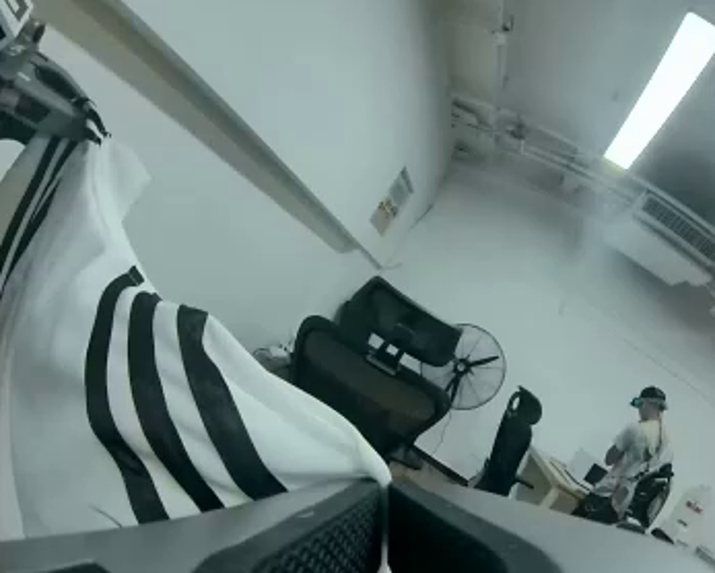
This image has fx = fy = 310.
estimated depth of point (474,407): 2.62m
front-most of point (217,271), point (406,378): point (406,378)
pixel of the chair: (365,363)
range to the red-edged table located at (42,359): no red-edged table in view
